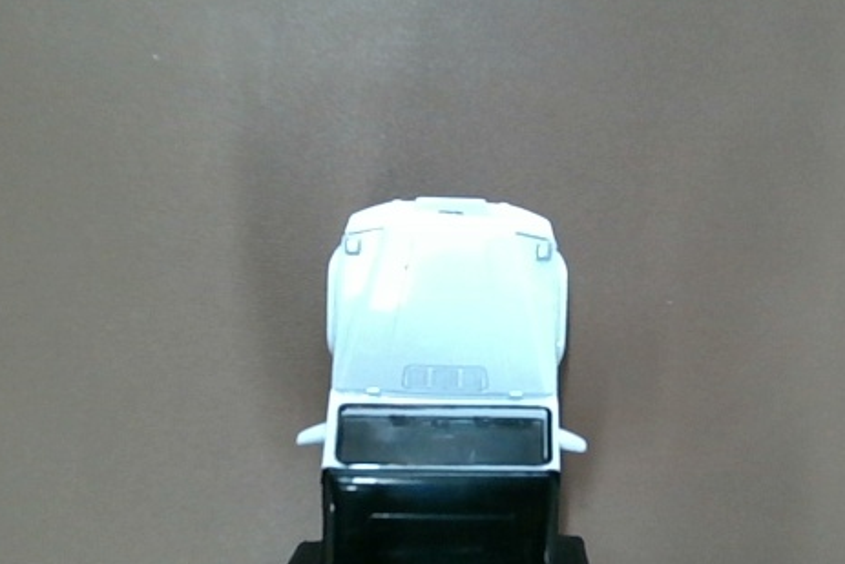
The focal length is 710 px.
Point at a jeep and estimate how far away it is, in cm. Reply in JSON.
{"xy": [444, 318], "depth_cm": 13.4}
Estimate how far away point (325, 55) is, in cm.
17.0
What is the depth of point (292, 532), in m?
0.179
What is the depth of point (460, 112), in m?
0.172
